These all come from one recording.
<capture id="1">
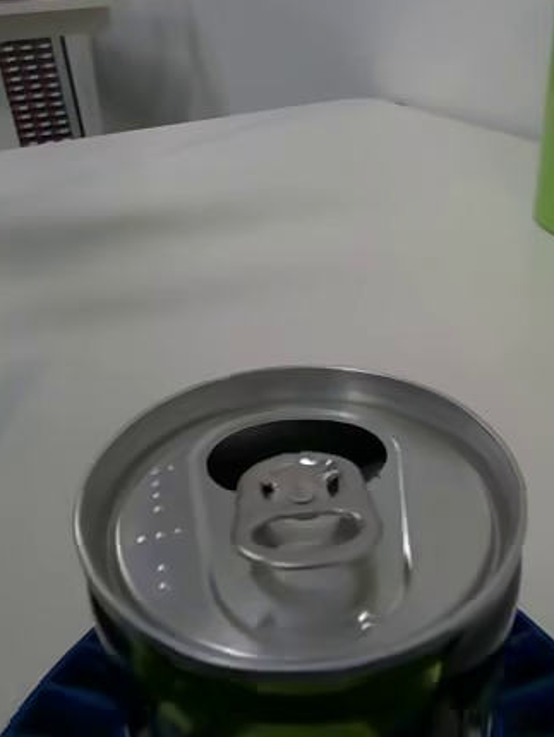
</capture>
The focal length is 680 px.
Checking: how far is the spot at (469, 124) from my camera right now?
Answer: ~0.702 m
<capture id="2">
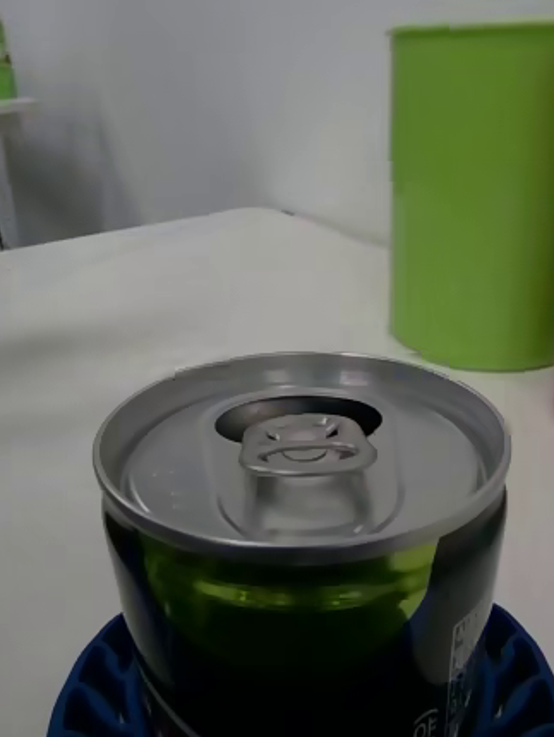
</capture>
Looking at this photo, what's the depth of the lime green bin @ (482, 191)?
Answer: ~0.418 m
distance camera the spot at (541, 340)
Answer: ~0.458 m
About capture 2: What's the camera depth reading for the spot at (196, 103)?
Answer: ~1.085 m
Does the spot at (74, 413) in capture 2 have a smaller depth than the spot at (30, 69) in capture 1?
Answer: yes
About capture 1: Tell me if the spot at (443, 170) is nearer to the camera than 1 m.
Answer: yes
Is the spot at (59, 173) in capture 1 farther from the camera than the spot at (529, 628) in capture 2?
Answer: yes
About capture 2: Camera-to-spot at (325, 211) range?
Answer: ~0.857 m
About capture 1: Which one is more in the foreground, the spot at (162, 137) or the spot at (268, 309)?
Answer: the spot at (268, 309)
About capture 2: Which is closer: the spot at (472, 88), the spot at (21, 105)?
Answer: the spot at (472, 88)
